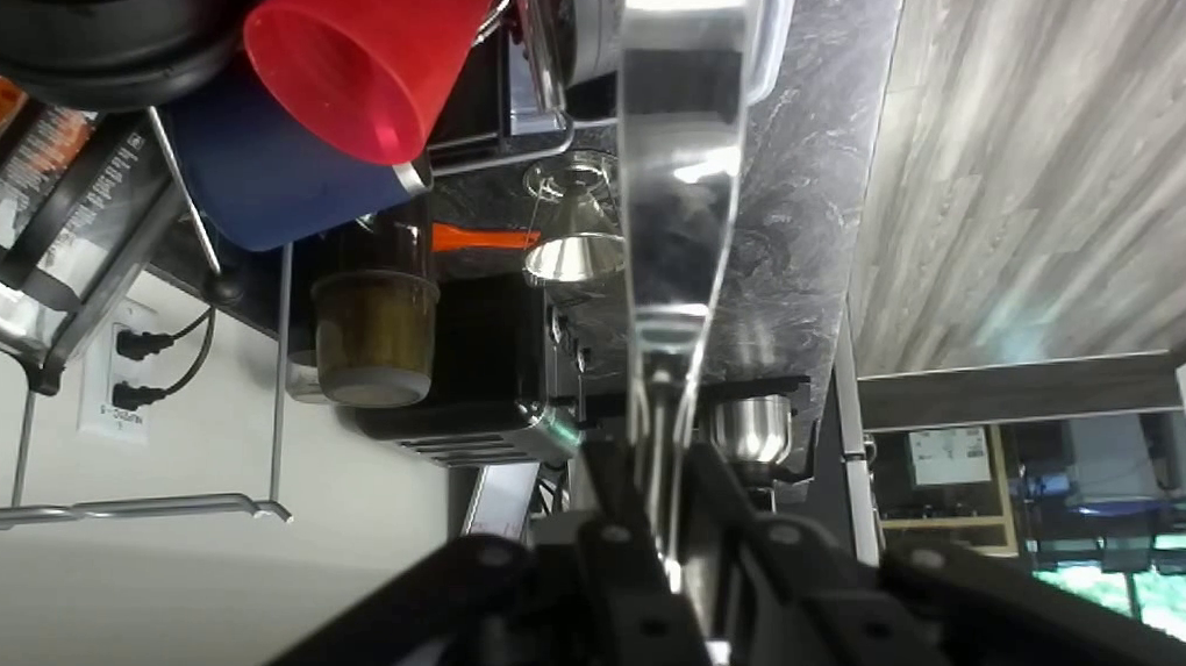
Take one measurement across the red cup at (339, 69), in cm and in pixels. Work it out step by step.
Real span ≈ 8.0 cm
Edge pixels: (255, 69), (461, 69)
Apparent span = 461 - 255 = 206 px
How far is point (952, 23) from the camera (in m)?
1.968
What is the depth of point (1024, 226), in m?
3.013
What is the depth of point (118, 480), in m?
0.679
